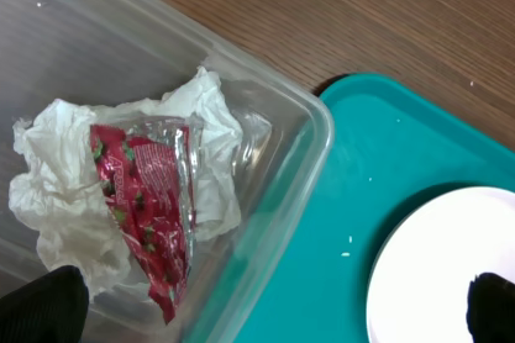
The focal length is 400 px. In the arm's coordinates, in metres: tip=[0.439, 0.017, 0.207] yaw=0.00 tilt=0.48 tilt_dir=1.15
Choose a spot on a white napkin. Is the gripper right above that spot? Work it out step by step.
White napkin: at (57, 201)
Spot straight below the gripper: (223, 190)
Error right in the picture: about -0.102 m
Error up in the picture: about -0.005 m
Picture right, in the arm's axes = (cos(yaw), sin(yaw)) = (cos(0.00), sin(0.00)) = (1.000, 0.000)
Picture up, in the arm's axes = (-sin(yaw), cos(yaw)) = (0.000, 1.000)
Move = error right * picture right + error up * picture up = -0.102 * (1.000, 0.000) + (-0.005) * (0.000, 1.000) = (-0.102, -0.005) m
Target = tip + move = (0.439, 0.017) + (-0.102, -0.005) = (0.337, 0.012) m
Length of the move = sqrt((-0.102)^2 + (-0.005)^2) = 0.102 m
Lined up (within 0.02 m)? 0.102 >= 0.02, so no
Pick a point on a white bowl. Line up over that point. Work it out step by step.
White bowl: at (479, 231)
Spot straight below the gripper: (223, 190)
Error right in the picture: about 0.218 m
Error up in the picture: about -0.043 m
Picture right, in the arm's axes = (cos(yaw), sin(yaw)) = (cos(0.00), sin(0.00)) = (1.000, 0.000)
Picture up, in the arm's axes = (-sin(yaw), cos(yaw)) = (0.000, 1.000)
Move = error right * picture right + error up * picture up = 0.218 * (1.000, 0.000) + (-0.043) * (0.000, 1.000) = (0.218, -0.043) m
Target = tip + move = (0.439, 0.017) + (0.218, -0.043) = (0.657, -0.026) m
Length of the move = sqrt(0.218^2 + (-0.043)^2) = 0.222 m
Lined up before moving (within 0.02 m)? 0.222 >= 0.02, so no
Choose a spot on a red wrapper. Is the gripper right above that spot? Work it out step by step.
Red wrapper: at (145, 153)
Spot straight below the gripper: (223, 190)
Error right in the picture: about -0.047 m
Error up in the picture: about 0.025 m
Picture right, in the arm's axes = (cos(yaw), sin(yaw)) = (cos(0.00), sin(0.00)) = (1.000, 0.000)
Picture up, in the arm's axes = (-sin(yaw), cos(yaw)) = (0.000, 1.000)
Move = error right * picture right + error up * picture up = -0.047 * (1.000, 0.000) + 0.025 * (0.000, 1.000) = (-0.047, 0.025) m
Target = tip + move = (0.439, 0.017) + (-0.047, 0.025) = (0.392, 0.042) m
Length of the move = sqrt((-0.047)^2 + 0.025^2) = 0.053 m
Lined up (within 0.02 m)? 0.053 >= 0.02, so no
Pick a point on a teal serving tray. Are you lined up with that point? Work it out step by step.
Teal serving tray: at (408, 153)
Spot straight below the gripper: (223, 190)
Error right in the picture: about 0.153 m
Error up in the picture: about 0.023 m
Picture right, in the arm's axes = (cos(yaw), sin(yaw)) = (cos(0.00), sin(0.00)) = (1.000, 0.000)
Picture up, in the arm's axes = (-sin(yaw), cos(yaw)) = (0.000, 1.000)
Move = error right * picture right + error up * picture up = 0.153 * (1.000, 0.000) + 0.023 * (0.000, 1.000) = (0.153, 0.023) m
Target = tip + move = (0.439, 0.017) + (0.153, 0.023) = (0.592, 0.040) m
Length of the move = sqrt(0.153^2 + 0.023^2) = 0.155 m
Lined up (within 0.02 m)? 0.155 >= 0.02, so no
